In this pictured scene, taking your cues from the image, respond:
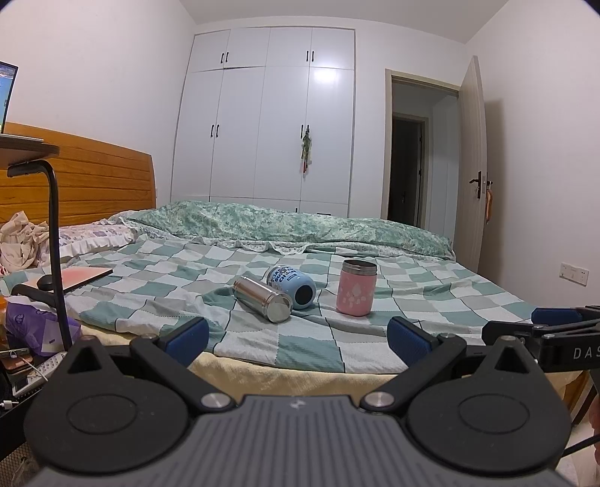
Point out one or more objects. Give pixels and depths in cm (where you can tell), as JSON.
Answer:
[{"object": "checked bedspread", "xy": [157, 288], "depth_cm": 63.6}, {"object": "light blue cup", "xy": [291, 286], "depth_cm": 59.5}, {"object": "green quilt", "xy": [293, 224], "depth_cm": 139.3}, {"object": "pink cup", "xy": [355, 287], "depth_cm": 57.9}, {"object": "black mouse", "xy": [46, 283]}, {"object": "silver steel cup", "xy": [262, 298], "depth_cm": 53.6}]

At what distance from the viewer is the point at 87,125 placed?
125.6 cm

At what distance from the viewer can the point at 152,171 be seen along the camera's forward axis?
2.07 metres

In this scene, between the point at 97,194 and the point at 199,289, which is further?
the point at 97,194

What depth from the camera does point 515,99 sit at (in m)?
1.48

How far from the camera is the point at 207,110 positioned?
2.37 meters

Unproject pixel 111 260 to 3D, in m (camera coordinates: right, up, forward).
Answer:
(-0.675, -0.036, 0.840)

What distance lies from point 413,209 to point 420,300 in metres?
3.34

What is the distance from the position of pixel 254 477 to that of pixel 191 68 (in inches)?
124.71

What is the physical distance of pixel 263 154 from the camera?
7.901 ft

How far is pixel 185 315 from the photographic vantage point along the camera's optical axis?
0.47 m

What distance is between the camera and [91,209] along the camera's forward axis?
1.31 meters

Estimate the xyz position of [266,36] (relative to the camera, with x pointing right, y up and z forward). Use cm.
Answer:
(-34.0, 213.9, 219.9)

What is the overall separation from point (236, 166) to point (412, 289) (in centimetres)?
210.4

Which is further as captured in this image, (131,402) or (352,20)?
(352,20)

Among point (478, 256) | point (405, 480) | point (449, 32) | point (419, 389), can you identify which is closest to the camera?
point (405, 480)

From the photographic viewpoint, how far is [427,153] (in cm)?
332.2

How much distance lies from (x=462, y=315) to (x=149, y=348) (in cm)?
67.7
